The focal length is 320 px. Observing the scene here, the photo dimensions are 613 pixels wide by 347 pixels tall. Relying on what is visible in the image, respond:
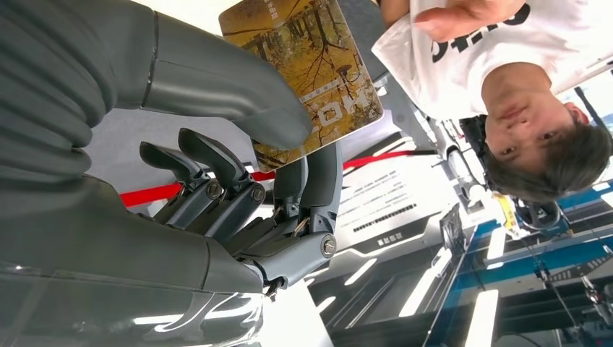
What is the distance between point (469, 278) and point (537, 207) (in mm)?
2794

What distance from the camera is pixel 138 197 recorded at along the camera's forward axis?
3.315 ft

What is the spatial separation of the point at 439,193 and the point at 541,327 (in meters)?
4.796

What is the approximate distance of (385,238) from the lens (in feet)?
26.372

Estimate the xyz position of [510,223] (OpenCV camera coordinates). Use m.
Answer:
(1.150, 0.278, 1.789)

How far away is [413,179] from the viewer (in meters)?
7.602

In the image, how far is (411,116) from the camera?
3445mm

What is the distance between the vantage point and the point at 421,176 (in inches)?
296.05

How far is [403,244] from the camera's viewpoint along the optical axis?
773.1 cm

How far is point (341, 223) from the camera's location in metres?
8.657

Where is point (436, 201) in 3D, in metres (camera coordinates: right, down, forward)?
(3.003, 0.625, 7.382)

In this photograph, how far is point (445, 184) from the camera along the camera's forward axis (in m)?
7.281

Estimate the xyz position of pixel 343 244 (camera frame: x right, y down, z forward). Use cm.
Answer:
(99.9, 190.9, 868.8)

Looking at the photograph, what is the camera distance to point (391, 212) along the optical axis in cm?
791.6
